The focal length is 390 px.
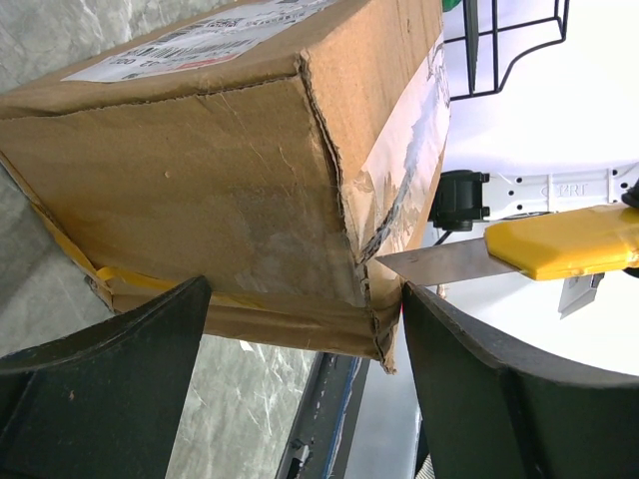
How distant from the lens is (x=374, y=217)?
0.121 m

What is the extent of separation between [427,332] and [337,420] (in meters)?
0.377

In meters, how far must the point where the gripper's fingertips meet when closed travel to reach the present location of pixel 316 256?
0.036

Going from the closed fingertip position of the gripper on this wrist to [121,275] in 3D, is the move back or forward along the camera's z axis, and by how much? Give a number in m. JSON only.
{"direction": "forward", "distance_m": 0.019}

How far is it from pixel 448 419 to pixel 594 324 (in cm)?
130.2

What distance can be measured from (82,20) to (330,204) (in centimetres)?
16.3

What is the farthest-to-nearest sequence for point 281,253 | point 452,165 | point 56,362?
point 452,165
point 281,253
point 56,362

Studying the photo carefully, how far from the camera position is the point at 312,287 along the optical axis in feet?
0.419

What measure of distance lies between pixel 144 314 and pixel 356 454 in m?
0.489

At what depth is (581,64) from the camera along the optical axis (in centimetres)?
66.7

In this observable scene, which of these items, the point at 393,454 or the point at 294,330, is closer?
the point at 294,330

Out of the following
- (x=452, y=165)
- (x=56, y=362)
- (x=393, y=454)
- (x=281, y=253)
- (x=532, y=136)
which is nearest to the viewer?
(x=56, y=362)

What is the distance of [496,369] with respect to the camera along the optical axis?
0.229 feet

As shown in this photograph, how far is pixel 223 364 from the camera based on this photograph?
0.269 meters

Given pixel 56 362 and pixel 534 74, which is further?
pixel 534 74

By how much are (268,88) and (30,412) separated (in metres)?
0.075

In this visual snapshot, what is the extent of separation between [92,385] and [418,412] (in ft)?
3.035

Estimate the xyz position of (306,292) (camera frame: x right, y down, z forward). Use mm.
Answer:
(-4, 17, 131)

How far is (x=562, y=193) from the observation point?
48.4 cm

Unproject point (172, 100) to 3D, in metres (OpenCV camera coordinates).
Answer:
(-0.037, -0.036, 0.099)

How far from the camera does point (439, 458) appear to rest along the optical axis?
0.332 feet

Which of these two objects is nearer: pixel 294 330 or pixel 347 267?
pixel 347 267

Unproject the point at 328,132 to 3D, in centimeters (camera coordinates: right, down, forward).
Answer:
(0.3, -2.6, 9.3)

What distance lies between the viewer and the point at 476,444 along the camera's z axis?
77mm

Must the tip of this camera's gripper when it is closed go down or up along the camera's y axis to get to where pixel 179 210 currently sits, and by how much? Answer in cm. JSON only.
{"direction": "up", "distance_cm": 2.8}

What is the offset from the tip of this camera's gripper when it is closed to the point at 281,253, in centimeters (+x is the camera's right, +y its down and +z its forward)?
(-0.6, -1.4, -2.8)

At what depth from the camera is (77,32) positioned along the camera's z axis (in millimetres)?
175
